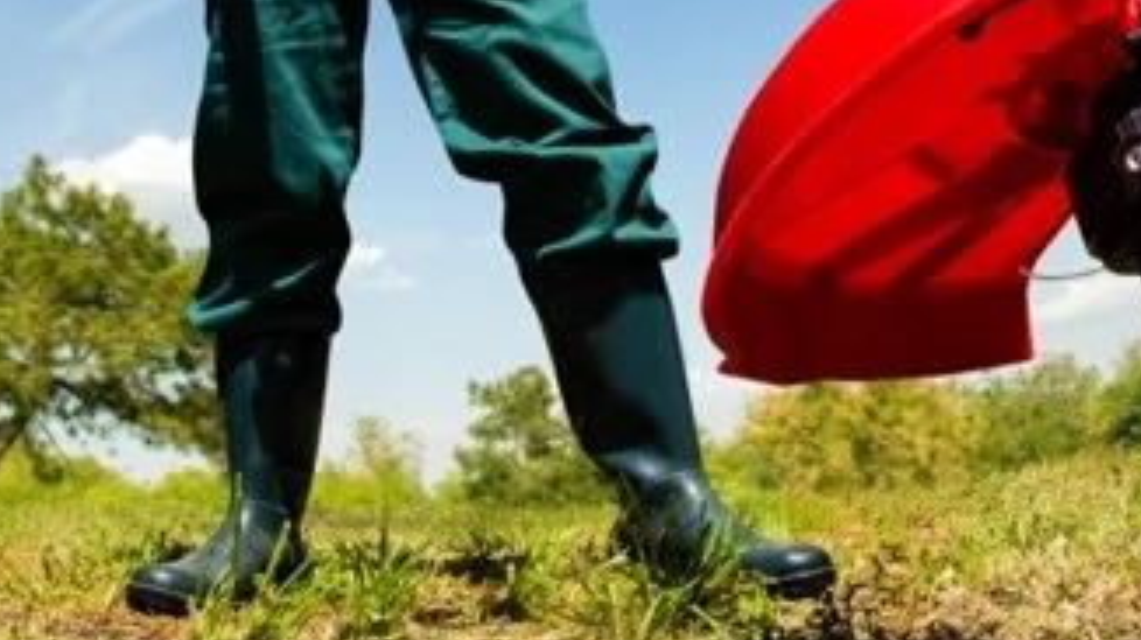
Q1. The green rubber boot located at column 652, row 431 — how wide is it in reality?
A1. 0.1 m

Q2. Next: overall length of the green rubber boot located at column 652, row 431.
A2. 0.3 m

Q3. The green rubber boot located at column 652, row 431 — depth?
A3. 1.6 m

